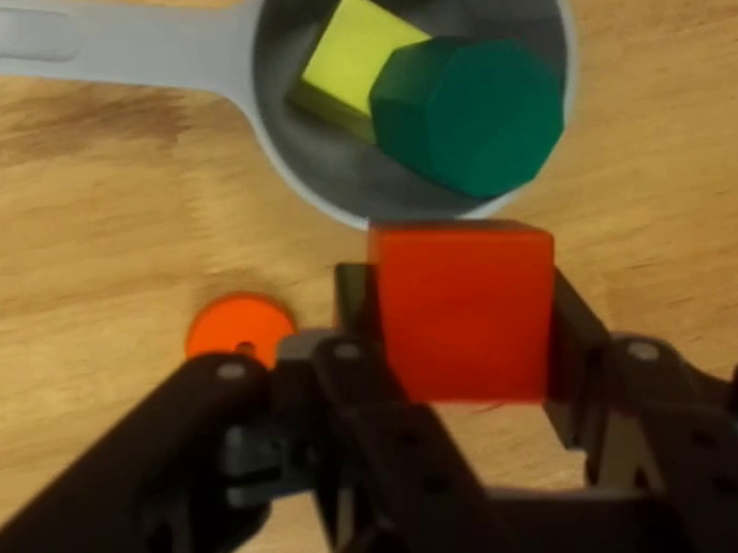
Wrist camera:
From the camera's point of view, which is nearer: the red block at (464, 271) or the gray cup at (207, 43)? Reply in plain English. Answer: That would be the red block.
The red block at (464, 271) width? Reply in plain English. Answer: My estimate is 3.2 cm.
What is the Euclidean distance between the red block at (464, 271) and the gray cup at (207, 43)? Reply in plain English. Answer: About 8.7 cm apart.
